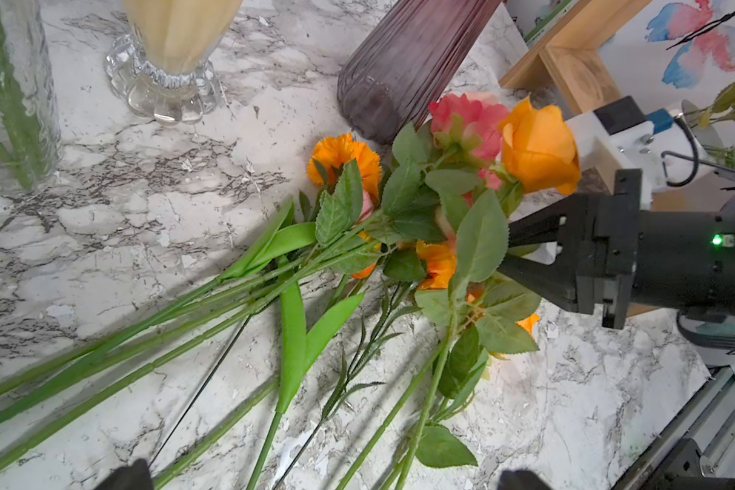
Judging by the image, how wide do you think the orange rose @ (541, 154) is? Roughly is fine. 0.05 m, roughly.
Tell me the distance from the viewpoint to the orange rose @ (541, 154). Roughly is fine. It's 0.27 m away.
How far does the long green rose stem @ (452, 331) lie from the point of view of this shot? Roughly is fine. Approximately 0.33 m.
